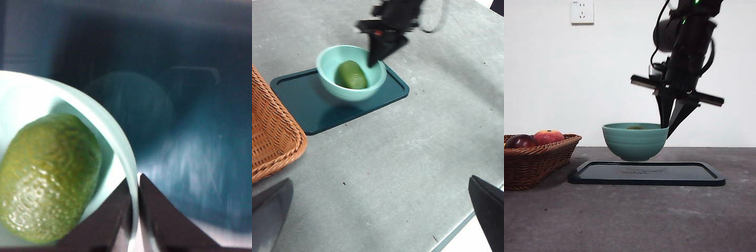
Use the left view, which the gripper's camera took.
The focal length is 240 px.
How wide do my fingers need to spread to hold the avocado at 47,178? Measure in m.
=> 0.051 meters
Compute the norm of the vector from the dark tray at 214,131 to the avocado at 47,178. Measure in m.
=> 0.120 meters
